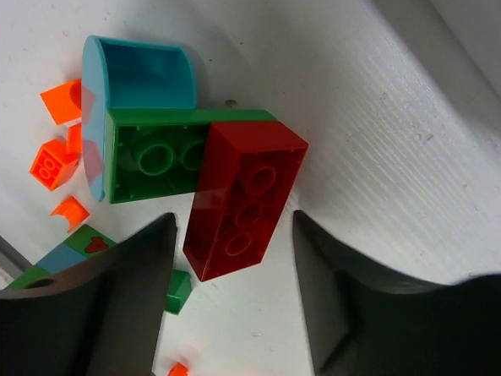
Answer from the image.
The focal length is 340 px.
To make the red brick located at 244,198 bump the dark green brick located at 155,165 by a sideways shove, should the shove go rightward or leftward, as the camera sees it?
leftward
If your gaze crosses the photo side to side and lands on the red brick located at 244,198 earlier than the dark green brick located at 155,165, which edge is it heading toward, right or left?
left
